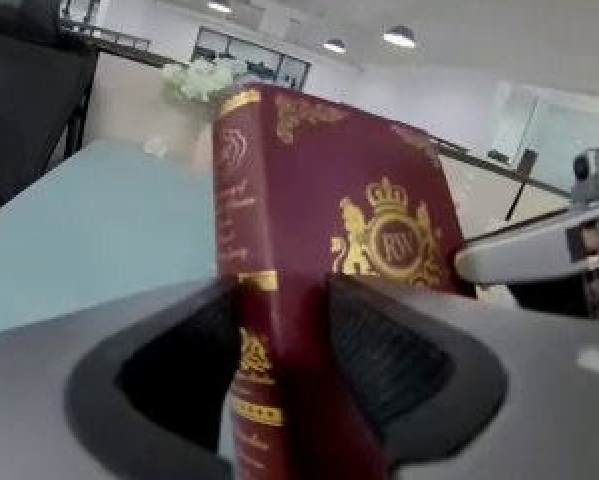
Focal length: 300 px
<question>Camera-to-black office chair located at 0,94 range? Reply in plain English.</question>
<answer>Depth: 0.442 meters.</answer>
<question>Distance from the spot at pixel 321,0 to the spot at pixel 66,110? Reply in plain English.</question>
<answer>It's about 5.613 meters.</answer>
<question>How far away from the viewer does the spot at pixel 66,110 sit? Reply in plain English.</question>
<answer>It's roughly 0.501 meters from the lens.</answer>
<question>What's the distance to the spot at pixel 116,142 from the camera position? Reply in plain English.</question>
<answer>0.693 meters or so.</answer>
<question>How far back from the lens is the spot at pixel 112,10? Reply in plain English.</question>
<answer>Its depth is about 3.299 meters.</answer>
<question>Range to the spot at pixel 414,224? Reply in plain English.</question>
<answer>Close to 0.161 meters.</answer>
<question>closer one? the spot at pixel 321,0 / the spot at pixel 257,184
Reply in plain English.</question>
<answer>Going with the spot at pixel 257,184.</answer>
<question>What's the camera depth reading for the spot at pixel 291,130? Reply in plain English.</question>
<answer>Around 0.126 meters.</answer>
